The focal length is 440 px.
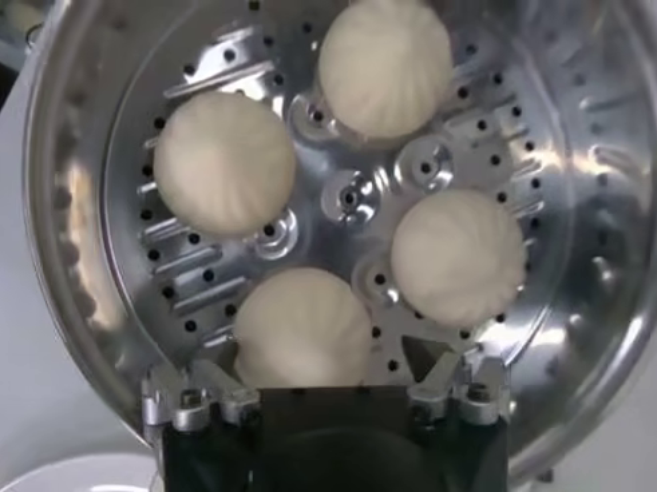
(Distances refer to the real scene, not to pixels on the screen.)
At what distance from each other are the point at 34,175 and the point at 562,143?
10.98 inches

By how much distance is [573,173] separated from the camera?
0.265m

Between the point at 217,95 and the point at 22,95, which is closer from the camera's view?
the point at 217,95

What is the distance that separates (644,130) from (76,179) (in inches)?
10.95

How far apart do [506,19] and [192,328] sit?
0.851 ft

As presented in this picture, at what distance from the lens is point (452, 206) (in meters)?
0.239

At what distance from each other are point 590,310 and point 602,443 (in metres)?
0.290

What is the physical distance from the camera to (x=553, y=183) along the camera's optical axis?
0.270m

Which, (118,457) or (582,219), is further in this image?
(118,457)

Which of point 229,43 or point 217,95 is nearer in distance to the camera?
point 217,95

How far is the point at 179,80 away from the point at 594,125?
0.234 meters

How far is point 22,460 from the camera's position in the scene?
1.215 ft

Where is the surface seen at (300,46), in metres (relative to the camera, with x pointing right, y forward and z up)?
(-0.017, 0.262, 0.118)

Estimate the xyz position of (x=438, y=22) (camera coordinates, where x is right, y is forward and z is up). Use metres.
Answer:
(0.059, 0.240, 0.120)

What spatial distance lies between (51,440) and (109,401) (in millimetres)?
239

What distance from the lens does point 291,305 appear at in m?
0.248

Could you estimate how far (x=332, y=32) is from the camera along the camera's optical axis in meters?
0.240

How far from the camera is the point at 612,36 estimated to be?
0.222 metres

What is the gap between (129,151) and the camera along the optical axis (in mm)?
244

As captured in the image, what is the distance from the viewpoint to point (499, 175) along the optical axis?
10.70 inches

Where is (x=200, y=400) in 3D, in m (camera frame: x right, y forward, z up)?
(-0.043, 0.143, -0.051)

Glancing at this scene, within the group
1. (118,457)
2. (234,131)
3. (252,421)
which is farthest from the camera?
(118,457)

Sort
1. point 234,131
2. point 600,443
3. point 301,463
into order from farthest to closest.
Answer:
point 600,443
point 234,131
point 301,463
